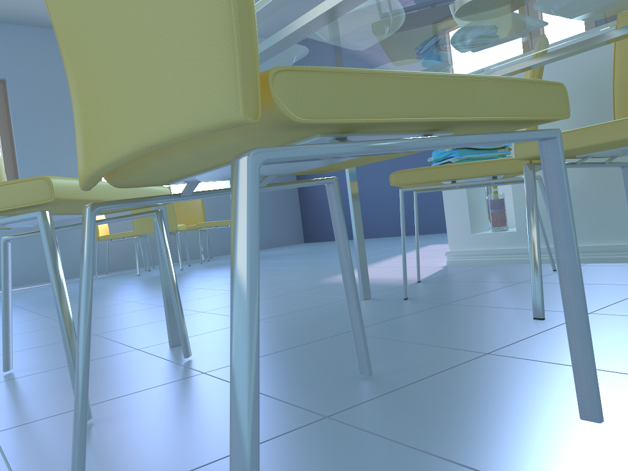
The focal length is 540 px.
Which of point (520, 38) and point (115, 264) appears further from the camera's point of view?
point (115, 264)

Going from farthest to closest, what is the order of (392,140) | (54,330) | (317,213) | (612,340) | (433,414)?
(317,213) > (54,330) > (612,340) > (433,414) > (392,140)

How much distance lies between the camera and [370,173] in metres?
5.96

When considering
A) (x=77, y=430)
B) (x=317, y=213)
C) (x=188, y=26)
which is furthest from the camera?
(x=317, y=213)

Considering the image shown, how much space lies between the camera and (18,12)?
499cm

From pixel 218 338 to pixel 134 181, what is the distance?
2.75 feet

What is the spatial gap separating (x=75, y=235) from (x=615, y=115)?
5202 mm

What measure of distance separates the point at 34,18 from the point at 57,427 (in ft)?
17.8

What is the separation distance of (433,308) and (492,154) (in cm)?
53

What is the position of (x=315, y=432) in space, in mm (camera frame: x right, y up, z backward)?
(2, -247, -684)

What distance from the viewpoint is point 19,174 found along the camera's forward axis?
521cm

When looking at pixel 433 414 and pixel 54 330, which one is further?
pixel 54 330

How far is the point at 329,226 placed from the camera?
263 inches

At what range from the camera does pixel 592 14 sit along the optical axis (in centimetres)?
100

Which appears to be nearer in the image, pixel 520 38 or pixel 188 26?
pixel 188 26

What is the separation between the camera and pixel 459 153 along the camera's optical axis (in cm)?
160

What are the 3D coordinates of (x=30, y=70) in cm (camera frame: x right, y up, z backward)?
(-277, 161, -531)

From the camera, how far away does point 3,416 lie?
3.02 feet

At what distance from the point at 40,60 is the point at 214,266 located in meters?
2.89

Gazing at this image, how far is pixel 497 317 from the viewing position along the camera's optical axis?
121 centimetres

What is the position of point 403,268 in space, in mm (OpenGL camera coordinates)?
(264, -96, -1598)

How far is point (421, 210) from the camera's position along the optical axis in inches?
214

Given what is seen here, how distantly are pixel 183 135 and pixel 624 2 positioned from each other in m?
0.92
